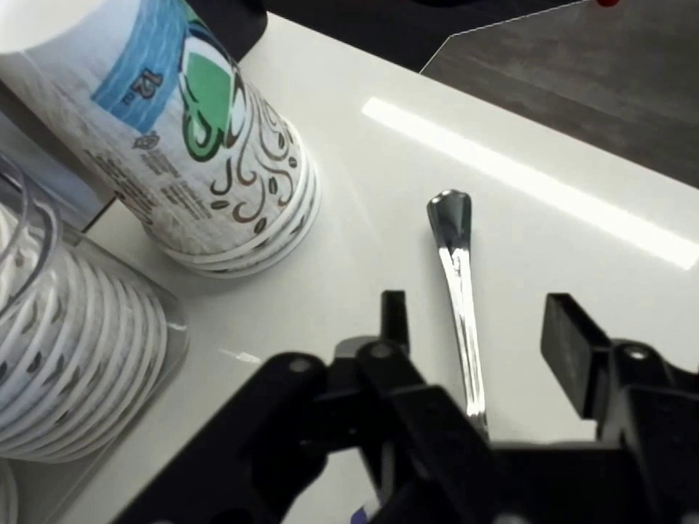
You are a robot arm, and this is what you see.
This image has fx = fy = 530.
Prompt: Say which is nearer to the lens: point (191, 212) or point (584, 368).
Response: point (584, 368)

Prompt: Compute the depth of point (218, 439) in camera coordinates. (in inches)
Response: 3.8 in

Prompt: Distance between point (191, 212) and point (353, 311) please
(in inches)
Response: 3.2 in

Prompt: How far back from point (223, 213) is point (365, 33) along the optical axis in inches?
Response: 52.4 in

